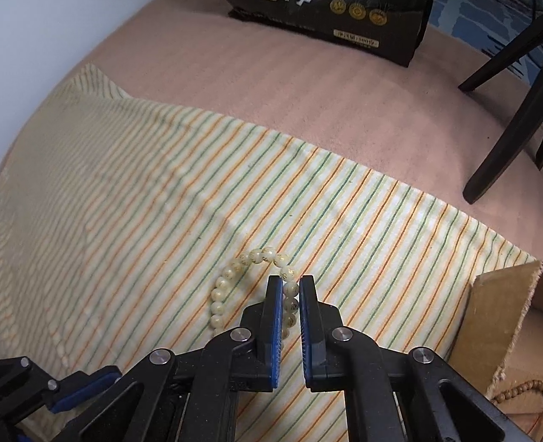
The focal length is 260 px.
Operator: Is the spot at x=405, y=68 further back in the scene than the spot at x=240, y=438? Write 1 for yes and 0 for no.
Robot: 1
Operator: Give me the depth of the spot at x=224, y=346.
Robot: About 7.2 cm.
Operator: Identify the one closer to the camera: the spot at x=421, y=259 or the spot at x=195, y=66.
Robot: The spot at x=421, y=259 is closer to the camera.
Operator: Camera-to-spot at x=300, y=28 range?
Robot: Its depth is about 22.8 cm.
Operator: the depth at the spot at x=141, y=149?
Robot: It's 18.8 cm away.
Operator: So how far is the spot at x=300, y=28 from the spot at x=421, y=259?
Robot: roughly 25.6 cm
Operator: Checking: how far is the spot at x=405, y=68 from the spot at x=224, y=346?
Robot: Somewhere around 26.3 cm.
